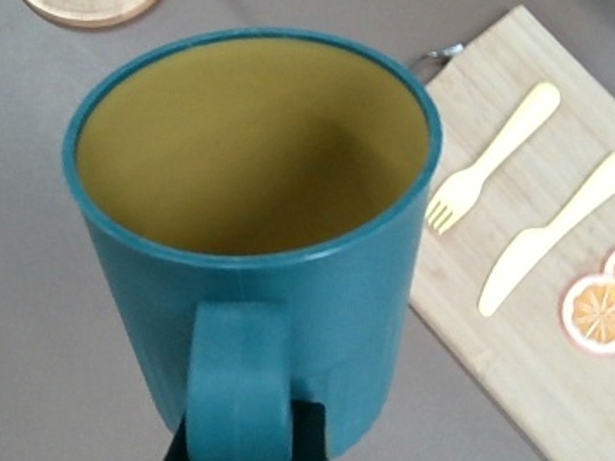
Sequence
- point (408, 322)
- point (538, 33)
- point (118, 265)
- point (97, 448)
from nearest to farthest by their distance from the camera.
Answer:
point (118, 265), point (97, 448), point (408, 322), point (538, 33)

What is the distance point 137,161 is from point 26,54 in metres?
0.414

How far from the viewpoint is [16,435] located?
453mm

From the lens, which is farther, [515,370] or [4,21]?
[4,21]

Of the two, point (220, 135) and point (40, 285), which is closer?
point (220, 135)

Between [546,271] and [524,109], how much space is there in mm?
128

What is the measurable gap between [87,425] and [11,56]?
0.954ft

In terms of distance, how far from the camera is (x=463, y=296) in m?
0.489

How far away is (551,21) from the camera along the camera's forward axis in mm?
570

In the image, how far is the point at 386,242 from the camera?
0.409 ft

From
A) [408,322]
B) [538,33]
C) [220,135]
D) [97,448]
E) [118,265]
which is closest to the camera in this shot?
[118,265]

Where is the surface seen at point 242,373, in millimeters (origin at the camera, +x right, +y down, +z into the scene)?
(-11, 24, 113)

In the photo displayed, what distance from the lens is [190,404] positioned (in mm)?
114

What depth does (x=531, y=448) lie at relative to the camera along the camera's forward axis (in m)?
0.483

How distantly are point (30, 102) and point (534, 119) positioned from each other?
39.3 cm

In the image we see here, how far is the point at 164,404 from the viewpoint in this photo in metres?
0.165

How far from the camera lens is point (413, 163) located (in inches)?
5.89

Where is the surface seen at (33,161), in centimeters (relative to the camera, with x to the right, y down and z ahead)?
(-20.7, -5.2, 50.1)

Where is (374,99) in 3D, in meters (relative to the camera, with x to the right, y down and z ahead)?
(0.016, -0.032, 0.160)

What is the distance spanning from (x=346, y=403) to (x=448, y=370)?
35.3 centimetres

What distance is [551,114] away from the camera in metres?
0.529

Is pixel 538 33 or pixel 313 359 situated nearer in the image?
pixel 313 359

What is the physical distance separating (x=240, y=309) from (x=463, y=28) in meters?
0.500
